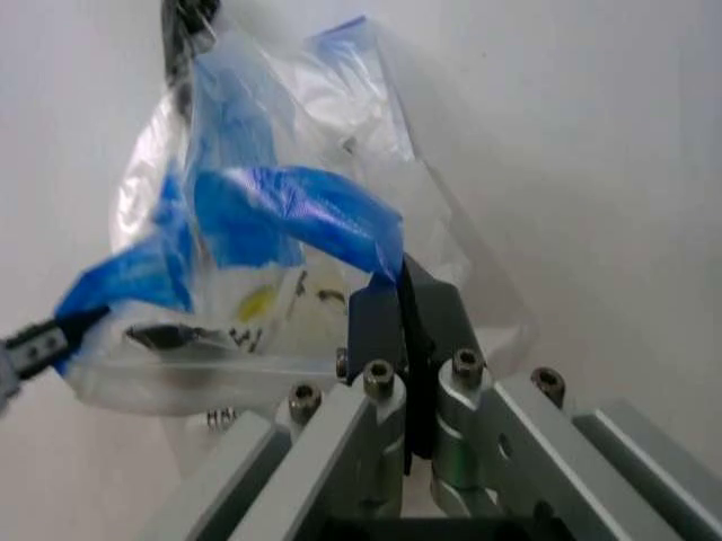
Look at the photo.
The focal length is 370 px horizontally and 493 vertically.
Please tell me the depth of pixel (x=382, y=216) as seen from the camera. ~12.3 cm
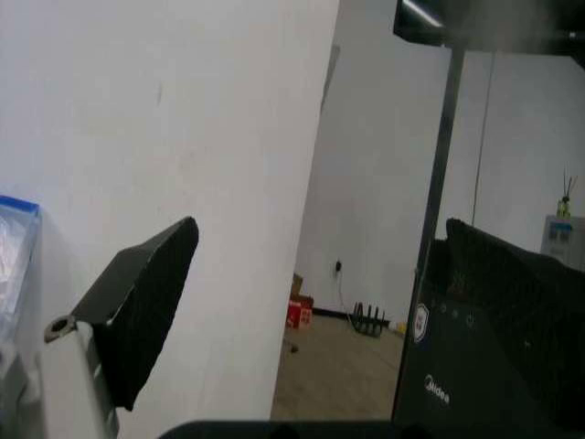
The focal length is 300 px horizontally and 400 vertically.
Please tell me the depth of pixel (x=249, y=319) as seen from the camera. ~47.8 cm
